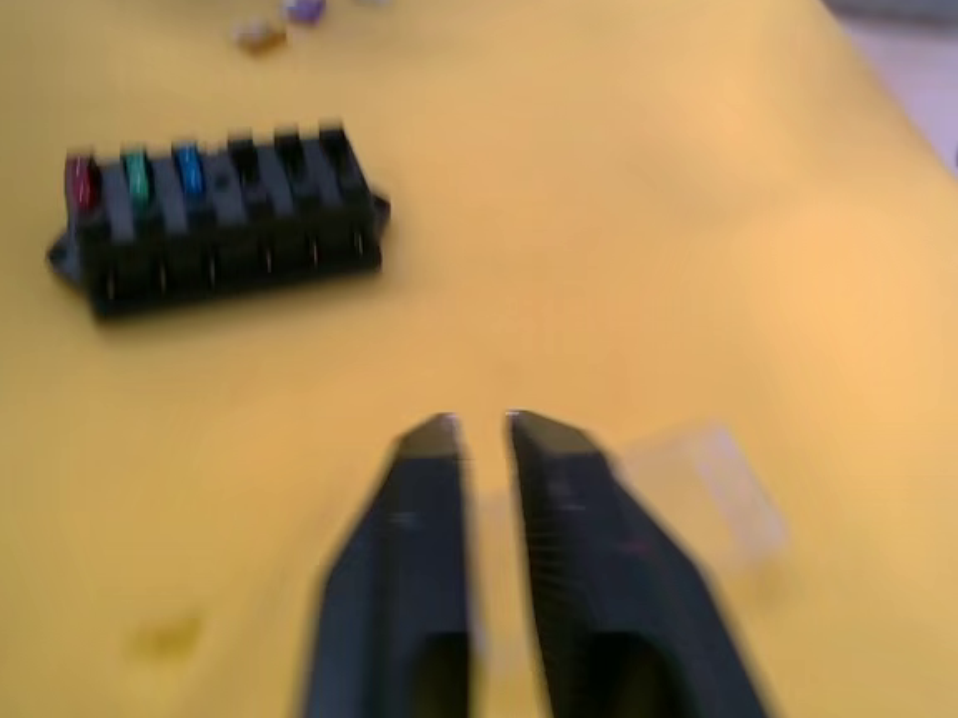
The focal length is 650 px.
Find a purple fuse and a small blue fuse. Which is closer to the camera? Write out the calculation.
Purple fuse: at (305, 9), depth ~ 28.9 cm
Small blue fuse: at (187, 158), depth ~ 18.7 cm
Compare the depths: 18.7 < 28.9
Answer: small blue fuse
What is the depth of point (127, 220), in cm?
17.5
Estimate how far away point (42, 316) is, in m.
0.192
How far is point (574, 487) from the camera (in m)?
0.075
